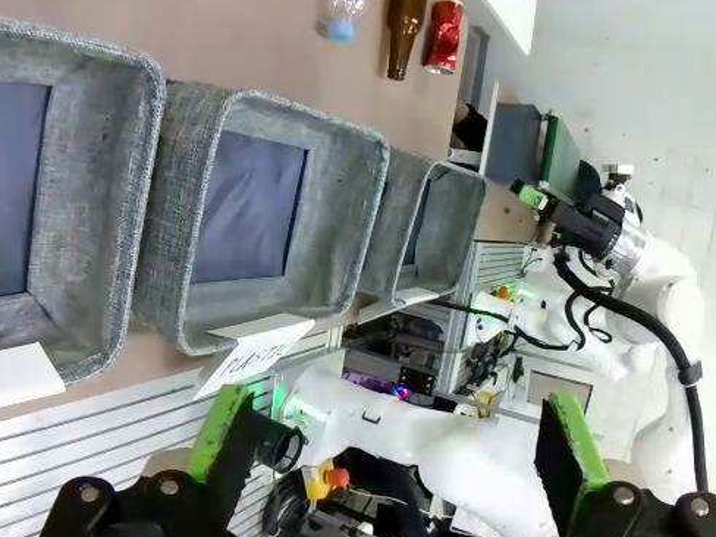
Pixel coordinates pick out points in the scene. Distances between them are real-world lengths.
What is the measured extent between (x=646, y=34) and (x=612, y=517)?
13.429ft

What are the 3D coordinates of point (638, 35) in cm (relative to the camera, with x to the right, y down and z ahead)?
(202.1, -168.0, 321.5)

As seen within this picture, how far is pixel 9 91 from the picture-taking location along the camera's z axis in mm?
308

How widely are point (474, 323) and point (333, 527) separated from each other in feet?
3.696

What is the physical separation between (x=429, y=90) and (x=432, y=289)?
35.9 centimetres

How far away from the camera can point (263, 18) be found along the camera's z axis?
1.703ft

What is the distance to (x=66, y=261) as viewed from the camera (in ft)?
1.198

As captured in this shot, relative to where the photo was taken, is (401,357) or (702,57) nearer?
(401,357)

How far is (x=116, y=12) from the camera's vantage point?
0.372 metres

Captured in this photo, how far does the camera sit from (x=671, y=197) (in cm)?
330.9

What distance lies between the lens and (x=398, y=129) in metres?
0.844

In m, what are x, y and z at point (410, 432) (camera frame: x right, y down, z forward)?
(0.089, 0.280, 0.879)

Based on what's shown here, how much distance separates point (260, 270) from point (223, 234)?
0.086 meters

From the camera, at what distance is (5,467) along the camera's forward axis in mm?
494

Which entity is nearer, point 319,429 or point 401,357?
point 319,429

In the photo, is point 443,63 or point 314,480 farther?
point 314,480

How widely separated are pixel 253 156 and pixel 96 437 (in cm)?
41.7

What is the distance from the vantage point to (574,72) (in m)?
3.502

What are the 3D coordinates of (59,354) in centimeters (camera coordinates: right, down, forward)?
(-22.1, 6.3, 34.8)

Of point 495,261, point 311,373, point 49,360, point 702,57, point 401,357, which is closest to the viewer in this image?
point 49,360

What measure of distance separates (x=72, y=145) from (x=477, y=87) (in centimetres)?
386.5

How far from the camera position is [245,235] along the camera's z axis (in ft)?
1.888

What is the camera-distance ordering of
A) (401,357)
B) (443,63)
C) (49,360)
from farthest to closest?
(401,357), (443,63), (49,360)
